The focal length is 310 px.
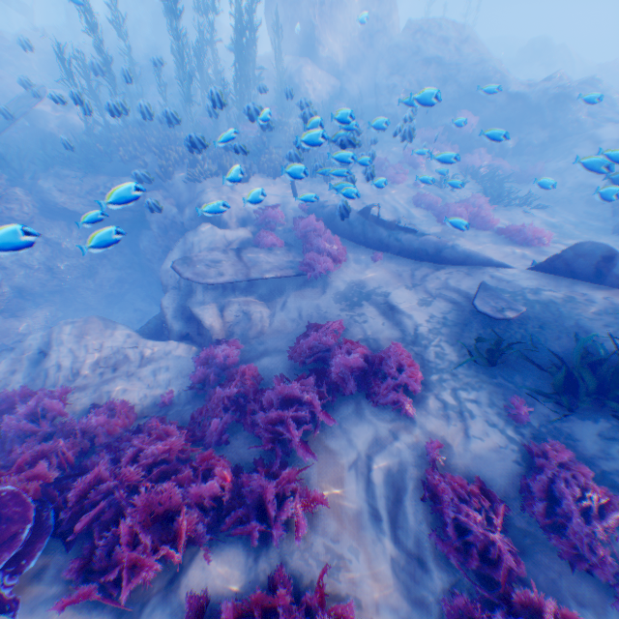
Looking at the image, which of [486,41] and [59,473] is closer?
[59,473]

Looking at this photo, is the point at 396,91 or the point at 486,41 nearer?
the point at 396,91

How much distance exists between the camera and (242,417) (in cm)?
602

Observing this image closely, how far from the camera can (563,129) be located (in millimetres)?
16641

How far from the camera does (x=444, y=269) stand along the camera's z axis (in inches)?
356

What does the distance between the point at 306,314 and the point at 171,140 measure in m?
11.9

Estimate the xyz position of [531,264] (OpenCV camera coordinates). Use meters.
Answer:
(5.75, -1.16, 8.02)

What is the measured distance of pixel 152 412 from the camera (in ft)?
22.5

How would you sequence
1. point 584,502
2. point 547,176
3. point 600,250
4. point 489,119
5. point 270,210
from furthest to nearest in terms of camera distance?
point 489,119 > point 547,176 > point 270,210 > point 600,250 > point 584,502

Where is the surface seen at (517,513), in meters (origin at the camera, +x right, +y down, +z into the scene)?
(2.92, 2.85, 4.33)

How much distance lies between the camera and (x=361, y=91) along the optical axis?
70.0 ft

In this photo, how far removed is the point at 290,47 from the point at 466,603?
2751cm

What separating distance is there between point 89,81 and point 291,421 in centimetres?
1864

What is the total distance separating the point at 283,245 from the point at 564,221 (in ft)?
40.5

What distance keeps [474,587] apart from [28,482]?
584 cm

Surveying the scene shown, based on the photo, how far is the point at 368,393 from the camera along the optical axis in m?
5.87

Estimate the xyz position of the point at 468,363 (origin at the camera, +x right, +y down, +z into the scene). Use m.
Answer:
(3.10, 1.05, 6.04)

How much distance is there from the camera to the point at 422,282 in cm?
852

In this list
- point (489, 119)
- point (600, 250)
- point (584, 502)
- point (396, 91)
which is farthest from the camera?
point (396, 91)

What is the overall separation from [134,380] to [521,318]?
9.02 meters

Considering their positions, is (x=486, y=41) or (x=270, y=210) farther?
(x=486, y=41)

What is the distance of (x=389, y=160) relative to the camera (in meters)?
16.8

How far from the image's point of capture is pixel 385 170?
1527 centimetres
